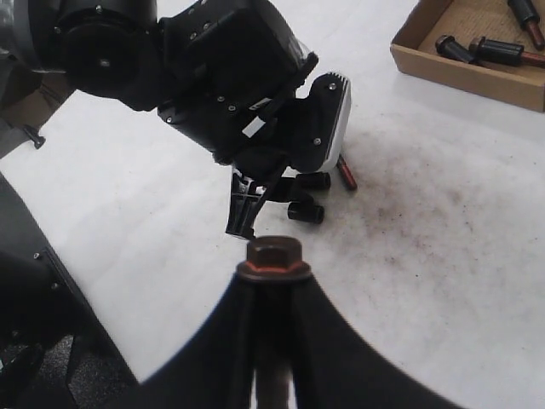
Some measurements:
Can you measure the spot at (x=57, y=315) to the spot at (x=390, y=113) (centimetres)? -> Roughly 46.2 centimetres.
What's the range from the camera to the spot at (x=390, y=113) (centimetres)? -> Its depth is about 44.6 centimetres.
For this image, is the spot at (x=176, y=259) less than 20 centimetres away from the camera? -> No.
